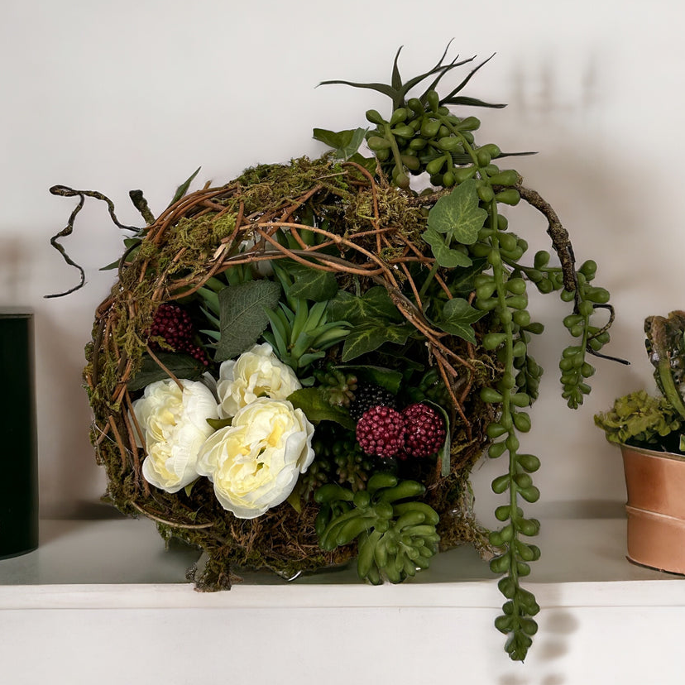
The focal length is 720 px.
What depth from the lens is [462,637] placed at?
0.55 meters

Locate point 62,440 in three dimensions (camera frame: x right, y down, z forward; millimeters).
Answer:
(-305, 107, 781)

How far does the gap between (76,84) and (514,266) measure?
51 centimetres

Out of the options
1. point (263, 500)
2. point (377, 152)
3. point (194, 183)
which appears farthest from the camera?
point (194, 183)

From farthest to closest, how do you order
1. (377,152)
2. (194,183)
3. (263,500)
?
(194,183)
(377,152)
(263,500)

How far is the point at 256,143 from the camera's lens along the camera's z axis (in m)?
0.77

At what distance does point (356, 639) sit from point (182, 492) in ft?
0.59

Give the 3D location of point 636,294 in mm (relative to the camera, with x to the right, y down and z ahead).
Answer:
(321, -52, 789)

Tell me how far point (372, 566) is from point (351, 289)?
213 mm

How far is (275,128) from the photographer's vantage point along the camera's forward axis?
77cm

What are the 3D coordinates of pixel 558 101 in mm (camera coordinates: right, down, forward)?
(233, -260, 780)

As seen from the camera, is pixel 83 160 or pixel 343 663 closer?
pixel 343 663

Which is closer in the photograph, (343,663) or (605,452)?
(343,663)

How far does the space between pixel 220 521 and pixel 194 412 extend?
3.7 inches

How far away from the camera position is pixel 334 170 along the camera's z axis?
1.85ft

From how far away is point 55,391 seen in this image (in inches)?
30.8

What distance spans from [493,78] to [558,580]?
51 cm

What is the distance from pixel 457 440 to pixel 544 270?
161 millimetres

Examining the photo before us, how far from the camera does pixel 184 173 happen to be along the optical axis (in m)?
0.77

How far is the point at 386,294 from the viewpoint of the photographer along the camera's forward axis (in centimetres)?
55

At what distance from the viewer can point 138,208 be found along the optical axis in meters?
0.64

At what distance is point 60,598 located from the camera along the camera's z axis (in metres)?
0.55

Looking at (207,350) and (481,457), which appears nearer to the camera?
(207,350)
